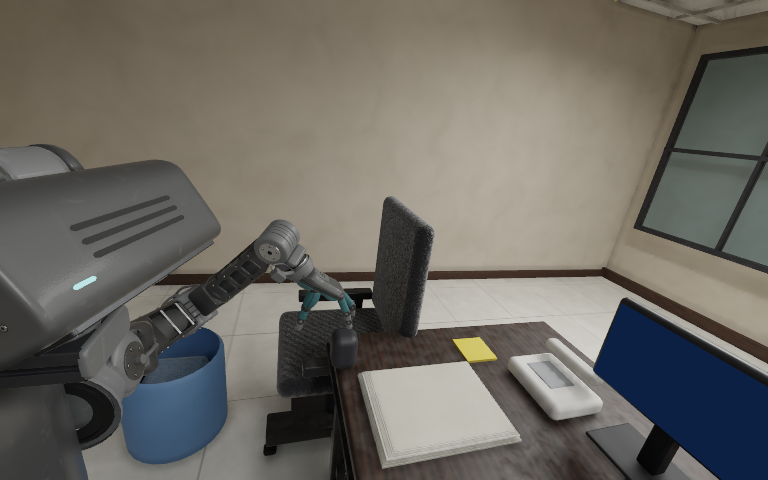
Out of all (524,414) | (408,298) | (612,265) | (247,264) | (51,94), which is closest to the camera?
(247,264)

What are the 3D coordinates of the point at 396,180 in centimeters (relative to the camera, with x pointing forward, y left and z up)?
(314.2, -12.1, 57.4)

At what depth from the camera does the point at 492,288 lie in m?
3.57

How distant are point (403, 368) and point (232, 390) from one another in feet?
4.24

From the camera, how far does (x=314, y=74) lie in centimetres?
263.7

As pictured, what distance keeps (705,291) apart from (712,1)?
8.837 feet

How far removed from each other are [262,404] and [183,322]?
1.34 m

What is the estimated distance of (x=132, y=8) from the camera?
86.96 inches

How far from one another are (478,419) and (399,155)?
2.49m

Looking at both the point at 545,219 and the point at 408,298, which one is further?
the point at 545,219

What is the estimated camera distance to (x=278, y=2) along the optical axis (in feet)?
7.90

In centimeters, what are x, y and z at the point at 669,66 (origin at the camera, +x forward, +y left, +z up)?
(350.2, -307.1, 186.6)

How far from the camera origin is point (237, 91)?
8.329ft

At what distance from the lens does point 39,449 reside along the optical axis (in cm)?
26.3

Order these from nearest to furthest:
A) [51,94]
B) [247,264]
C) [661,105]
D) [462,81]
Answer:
[247,264]
[51,94]
[462,81]
[661,105]

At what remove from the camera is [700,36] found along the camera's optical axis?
339.2 cm

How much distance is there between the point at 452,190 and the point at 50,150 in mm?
3299

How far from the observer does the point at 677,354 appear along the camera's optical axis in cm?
81.1

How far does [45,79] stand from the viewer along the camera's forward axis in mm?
2220

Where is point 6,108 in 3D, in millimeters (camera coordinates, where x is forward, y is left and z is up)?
(2219, 2573, 896)

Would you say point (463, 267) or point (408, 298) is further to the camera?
point (463, 267)

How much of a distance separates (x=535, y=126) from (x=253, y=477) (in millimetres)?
3608
